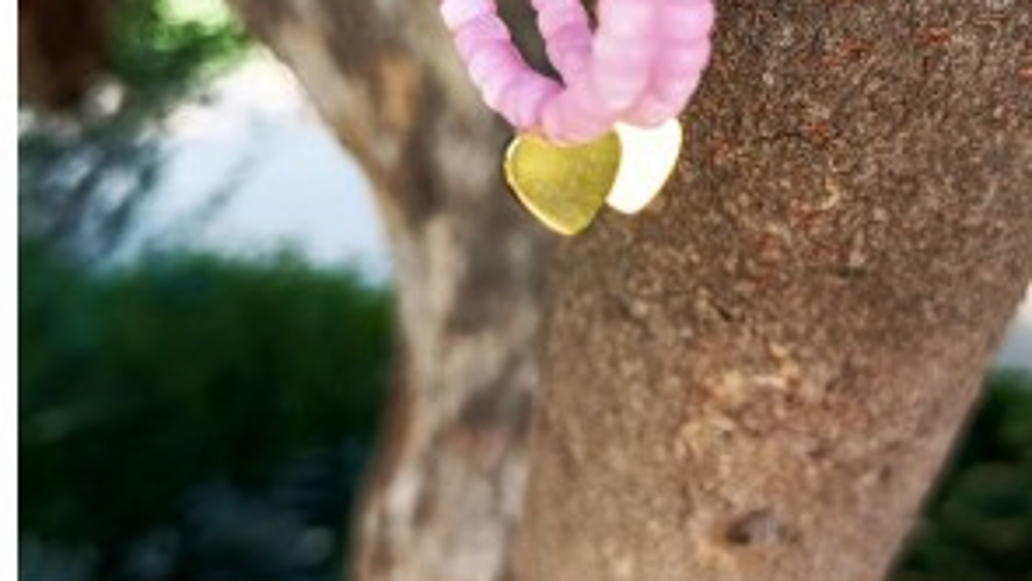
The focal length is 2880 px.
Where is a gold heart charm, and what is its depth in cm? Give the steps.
Location: (561, 180)
Opposite edges: (505, 173), (613, 183)
Size in pixels = √((613 − 505)² + (183 − 173)²) = 108 px
True size ≈ 1.1 cm
Depth = focal length × true size / size in pixels = 2880 × 1.1 / 108 = 29.3 cm
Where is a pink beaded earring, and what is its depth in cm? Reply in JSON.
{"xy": [589, 57], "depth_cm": 29.2}
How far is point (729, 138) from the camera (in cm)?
33.1
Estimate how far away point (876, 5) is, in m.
0.319
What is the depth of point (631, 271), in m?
0.357
